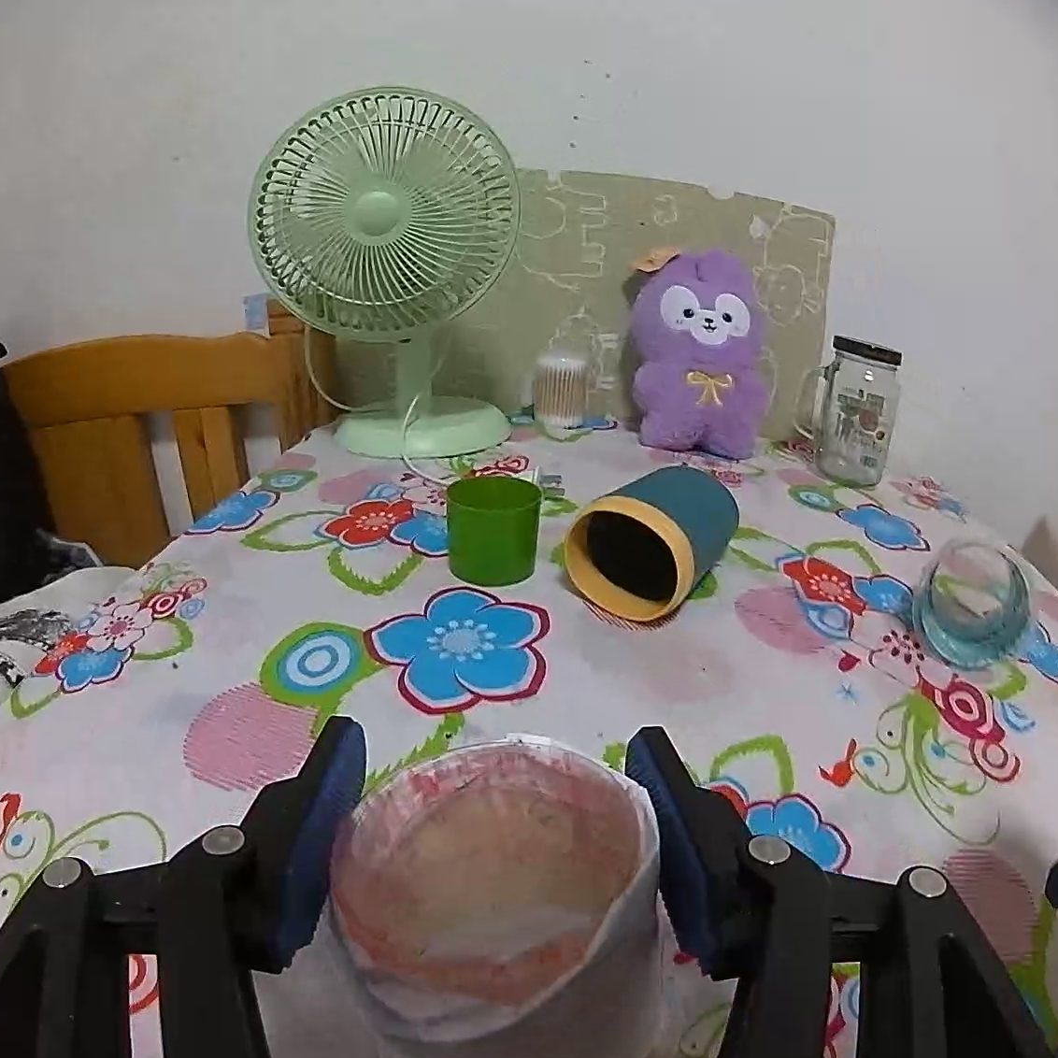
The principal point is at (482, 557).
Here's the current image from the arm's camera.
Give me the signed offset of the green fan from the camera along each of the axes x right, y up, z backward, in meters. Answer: [-0.079, 0.280, -0.351]
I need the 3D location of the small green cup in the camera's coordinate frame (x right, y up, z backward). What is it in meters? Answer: [-0.002, 0.037, -0.292]
